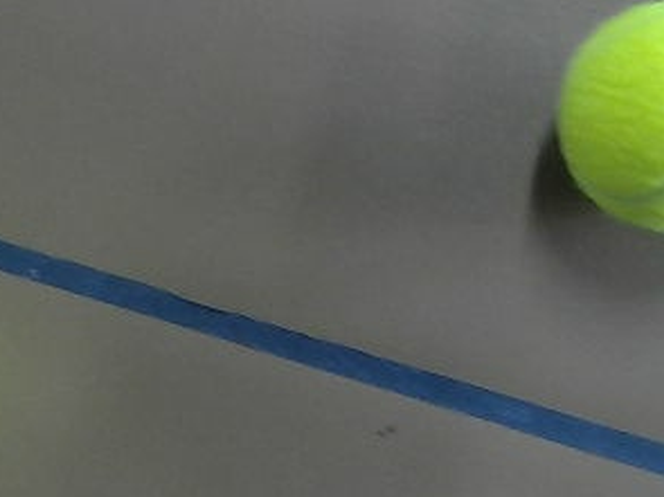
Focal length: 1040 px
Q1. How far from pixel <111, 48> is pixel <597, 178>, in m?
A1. About 0.175 metres.

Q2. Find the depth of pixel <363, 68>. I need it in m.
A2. Maybe 0.357 metres.

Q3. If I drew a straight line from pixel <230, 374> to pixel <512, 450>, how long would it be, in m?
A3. Around 0.097 metres.

